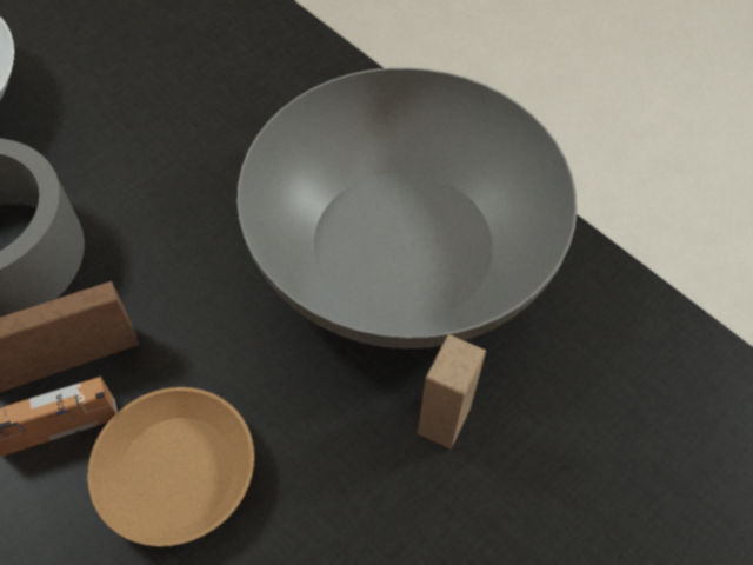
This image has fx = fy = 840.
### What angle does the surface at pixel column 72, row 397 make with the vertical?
89°.

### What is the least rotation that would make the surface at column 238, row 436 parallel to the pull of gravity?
38°.

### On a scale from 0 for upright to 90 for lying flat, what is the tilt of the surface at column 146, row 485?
90°.

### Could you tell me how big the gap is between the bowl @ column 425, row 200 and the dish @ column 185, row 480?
5.8 centimeters.

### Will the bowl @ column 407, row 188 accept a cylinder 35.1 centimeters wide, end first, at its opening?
No.

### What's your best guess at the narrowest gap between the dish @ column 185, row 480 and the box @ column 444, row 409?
8.4 centimeters.

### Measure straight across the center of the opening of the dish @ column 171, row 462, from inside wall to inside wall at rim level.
7.7 centimeters.

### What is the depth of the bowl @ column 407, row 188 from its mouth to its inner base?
5.2 centimeters.

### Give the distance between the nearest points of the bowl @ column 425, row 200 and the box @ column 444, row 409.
0.7 centimeters.

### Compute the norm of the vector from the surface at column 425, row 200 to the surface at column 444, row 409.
16.1 centimeters.

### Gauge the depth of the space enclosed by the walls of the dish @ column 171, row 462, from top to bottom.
1.2 centimeters.

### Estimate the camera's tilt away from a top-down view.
32°.

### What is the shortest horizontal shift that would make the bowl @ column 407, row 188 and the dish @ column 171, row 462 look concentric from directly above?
18.3 centimeters.

